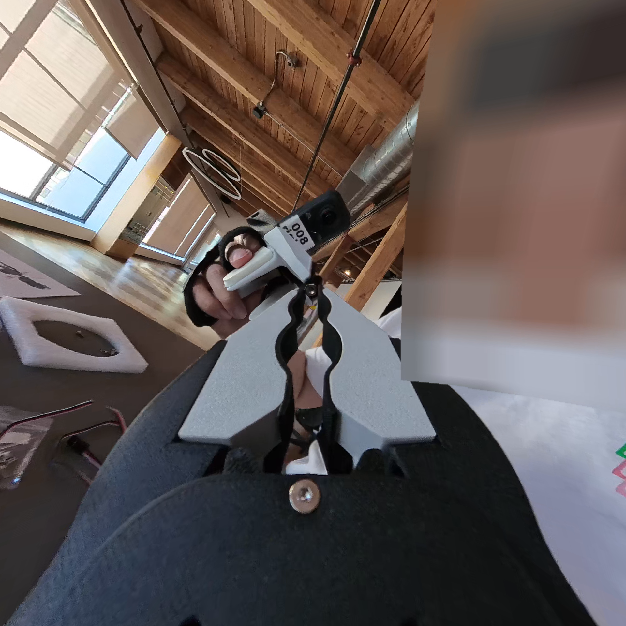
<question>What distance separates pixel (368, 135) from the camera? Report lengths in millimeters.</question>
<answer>3098 mm.</answer>
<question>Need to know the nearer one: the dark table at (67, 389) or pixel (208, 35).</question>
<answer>The dark table at (67, 389).</answer>
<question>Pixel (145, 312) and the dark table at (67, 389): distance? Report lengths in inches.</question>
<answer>144.9 in.</answer>
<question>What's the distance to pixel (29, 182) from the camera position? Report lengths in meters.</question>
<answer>3.750 m.</answer>
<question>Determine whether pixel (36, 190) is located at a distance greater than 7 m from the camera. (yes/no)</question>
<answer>No.</answer>
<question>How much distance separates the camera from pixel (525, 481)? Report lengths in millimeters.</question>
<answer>183 mm.</answer>
